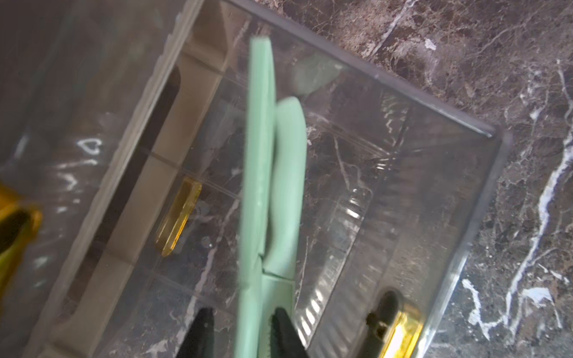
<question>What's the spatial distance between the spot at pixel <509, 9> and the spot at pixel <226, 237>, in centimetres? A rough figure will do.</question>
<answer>30 centimetres</answer>
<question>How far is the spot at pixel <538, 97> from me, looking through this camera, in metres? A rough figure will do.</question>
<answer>0.28 metres</answer>
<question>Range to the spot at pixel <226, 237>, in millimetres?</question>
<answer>240 millimetres</answer>
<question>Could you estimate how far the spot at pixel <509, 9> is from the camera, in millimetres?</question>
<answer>273 millimetres</answer>
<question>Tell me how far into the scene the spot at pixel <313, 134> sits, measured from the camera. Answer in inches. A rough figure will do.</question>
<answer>10 inches</answer>
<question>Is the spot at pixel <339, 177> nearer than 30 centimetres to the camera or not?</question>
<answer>yes</answer>
